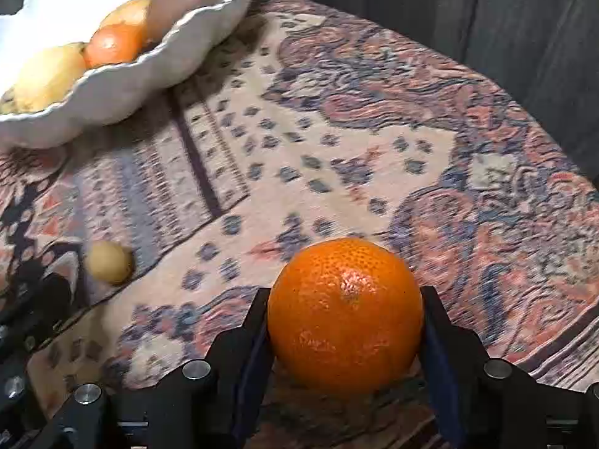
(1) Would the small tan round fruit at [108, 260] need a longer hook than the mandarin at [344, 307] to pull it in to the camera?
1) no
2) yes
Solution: 2
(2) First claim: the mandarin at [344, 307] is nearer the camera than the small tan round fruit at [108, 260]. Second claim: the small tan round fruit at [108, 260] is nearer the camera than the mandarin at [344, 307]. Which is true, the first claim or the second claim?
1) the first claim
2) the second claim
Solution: 1
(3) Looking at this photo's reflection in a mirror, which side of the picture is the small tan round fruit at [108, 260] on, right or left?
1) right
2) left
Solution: 1
